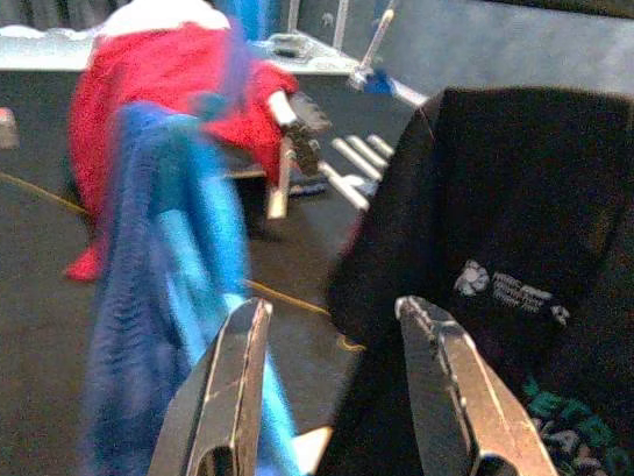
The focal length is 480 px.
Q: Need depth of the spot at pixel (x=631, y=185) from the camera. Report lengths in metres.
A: 0.325m
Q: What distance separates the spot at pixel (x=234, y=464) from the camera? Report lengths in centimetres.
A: 7.1cm
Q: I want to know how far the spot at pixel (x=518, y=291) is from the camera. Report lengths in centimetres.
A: 40.3cm
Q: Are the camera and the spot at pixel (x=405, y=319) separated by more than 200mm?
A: No
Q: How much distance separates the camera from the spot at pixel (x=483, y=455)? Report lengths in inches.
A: 2.8in
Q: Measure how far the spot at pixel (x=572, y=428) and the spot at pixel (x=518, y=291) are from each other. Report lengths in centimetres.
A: 11.6cm
